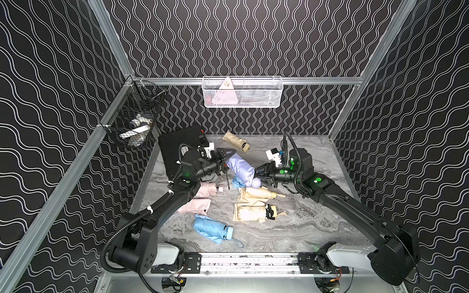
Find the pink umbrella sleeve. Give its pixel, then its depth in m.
(201, 206), 0.873 m
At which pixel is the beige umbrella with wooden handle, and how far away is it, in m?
(244, 212), 0.858 m
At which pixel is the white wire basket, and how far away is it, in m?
(245, 90), 0.961 m
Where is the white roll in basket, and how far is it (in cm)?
(140, 124), 86.7 cm
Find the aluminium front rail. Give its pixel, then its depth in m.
(212, 264), 0.769 m
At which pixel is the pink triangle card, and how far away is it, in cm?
(226, 94), 88.3 cm
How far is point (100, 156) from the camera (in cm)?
74.2
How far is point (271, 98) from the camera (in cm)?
97.5
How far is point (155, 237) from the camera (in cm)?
44.4
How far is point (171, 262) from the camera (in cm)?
62.7
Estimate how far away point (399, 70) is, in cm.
75.4
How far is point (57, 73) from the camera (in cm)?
54.9
